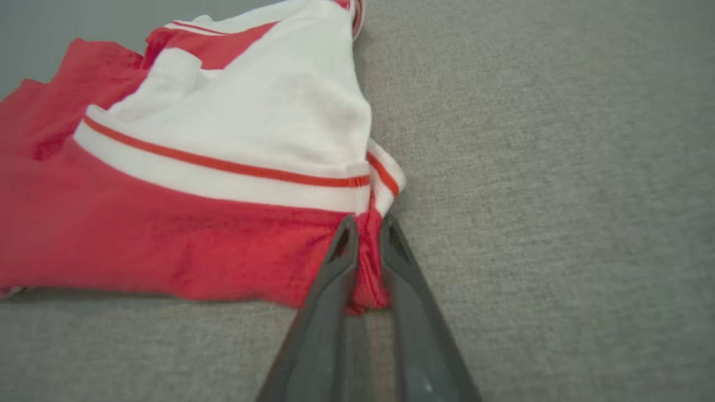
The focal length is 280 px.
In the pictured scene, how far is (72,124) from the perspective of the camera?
15.9 centimetres

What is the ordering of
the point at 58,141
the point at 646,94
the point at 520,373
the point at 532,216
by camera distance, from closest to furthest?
the point at 520,373, the point at 532,216, the point at 646,94, the point at 58,141

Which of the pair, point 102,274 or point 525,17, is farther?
point 525,17

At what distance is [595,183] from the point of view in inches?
3.64

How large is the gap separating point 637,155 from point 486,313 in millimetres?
82

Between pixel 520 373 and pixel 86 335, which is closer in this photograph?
pixel 520 373

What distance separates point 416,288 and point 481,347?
26mm

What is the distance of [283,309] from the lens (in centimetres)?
8.8

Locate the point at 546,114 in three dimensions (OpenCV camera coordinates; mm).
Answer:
(78, -35, 113)

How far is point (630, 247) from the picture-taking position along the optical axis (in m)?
0.079

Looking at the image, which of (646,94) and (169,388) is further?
(646,94)

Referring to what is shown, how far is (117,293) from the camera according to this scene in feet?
0.336

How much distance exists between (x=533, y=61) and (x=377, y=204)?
0.374ft

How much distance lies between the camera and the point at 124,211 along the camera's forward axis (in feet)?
0.326

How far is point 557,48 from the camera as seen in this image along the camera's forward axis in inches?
5.41

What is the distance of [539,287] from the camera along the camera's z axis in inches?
3.08

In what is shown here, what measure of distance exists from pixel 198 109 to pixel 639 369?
166 millimetres

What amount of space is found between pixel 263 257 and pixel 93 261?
6.2cm

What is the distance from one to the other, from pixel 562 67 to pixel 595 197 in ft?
0.247

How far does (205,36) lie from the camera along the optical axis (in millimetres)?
205

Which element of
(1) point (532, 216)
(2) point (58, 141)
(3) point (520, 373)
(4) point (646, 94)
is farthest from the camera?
(2) point (58, 141)

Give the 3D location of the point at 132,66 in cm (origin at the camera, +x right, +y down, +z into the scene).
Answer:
(-18.0, -10.7, 21.3)

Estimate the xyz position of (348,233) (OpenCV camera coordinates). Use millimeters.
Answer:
(-3, 11, 88)
